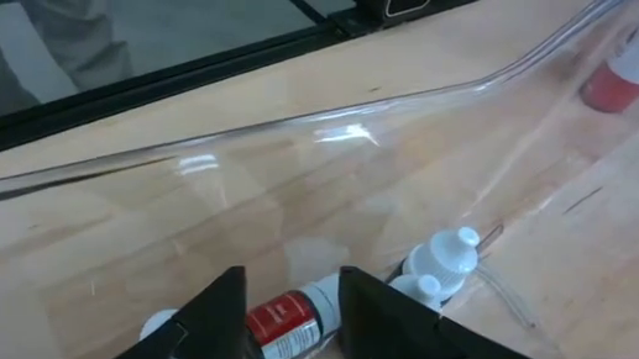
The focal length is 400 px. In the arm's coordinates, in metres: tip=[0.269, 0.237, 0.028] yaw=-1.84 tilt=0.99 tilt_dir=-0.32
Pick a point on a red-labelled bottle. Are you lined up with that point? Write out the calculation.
Red-labelled bottle: at (293, 326)
Spot straight below the gripper: (292, 312)
Error right in the image ≈ 0.000 m
Error up in the image ≈ -0.004 m
Image right, in the arm's axes = (cos(yaw), sin(yaw)) = (cos(-1.84), sin(-1.84)) = (-0.266, -0.964)
Image up, in the arm's axes = (-sin(yaw), cos(yaw)) = (0.964, -0.266)
Move = error right × image right + error up × image up = 0.000 × (-0.266, -0.964) + (-0.004) × (0.964, -0.266) = (-0.004, 0.001) m
Target = tip + move = (0.269, 0.237) + (-0.004, 0.001) = (0.265, 0.238) m
Distance to move = √((-0.004)² + 0.001²) = 0.004 m
Lined up (within 0.02 m)? 0.004 < 0.02, so yes
